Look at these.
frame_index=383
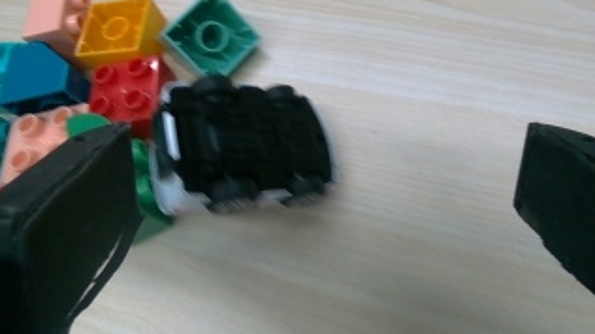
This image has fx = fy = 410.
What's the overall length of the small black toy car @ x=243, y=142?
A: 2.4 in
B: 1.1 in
A
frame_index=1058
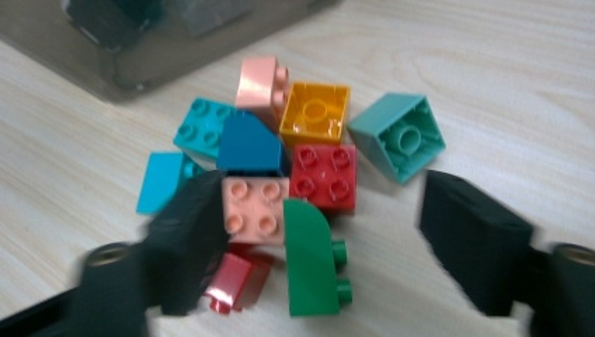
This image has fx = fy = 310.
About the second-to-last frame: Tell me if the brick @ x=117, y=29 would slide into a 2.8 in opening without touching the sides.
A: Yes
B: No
A
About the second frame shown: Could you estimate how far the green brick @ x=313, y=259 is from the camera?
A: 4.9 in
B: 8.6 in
A
